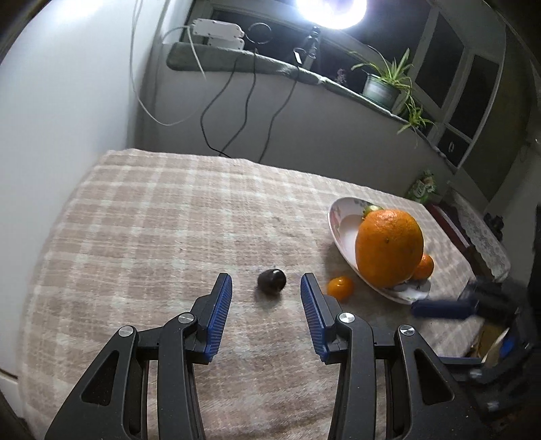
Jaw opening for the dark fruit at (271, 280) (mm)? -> 24 millimeters
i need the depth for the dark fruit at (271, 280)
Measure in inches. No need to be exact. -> 7 inches
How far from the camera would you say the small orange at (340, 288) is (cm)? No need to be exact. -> 18 centimeters
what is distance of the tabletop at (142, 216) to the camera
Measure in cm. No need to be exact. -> 19 centimeters
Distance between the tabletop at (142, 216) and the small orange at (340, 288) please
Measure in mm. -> 213 millimeters
